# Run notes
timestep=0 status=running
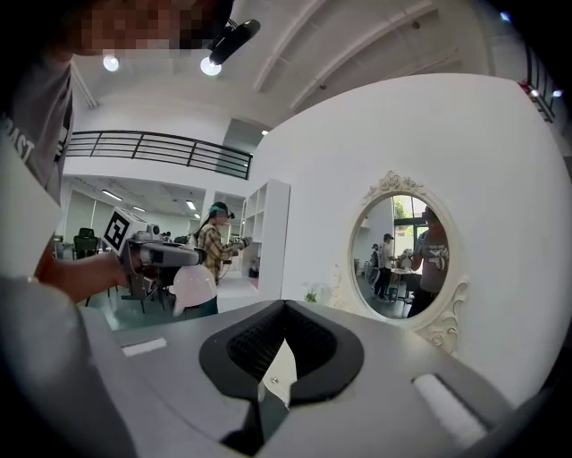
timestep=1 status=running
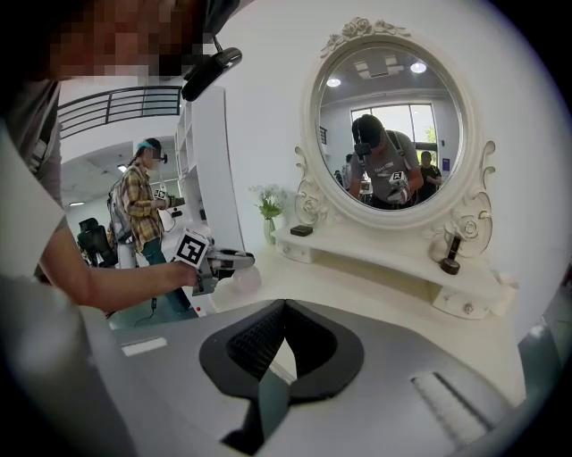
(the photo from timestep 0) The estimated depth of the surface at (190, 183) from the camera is 9.0 ft.
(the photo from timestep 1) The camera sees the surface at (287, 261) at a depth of 1.6 ft.
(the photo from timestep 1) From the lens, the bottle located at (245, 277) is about 1.1 ft away.
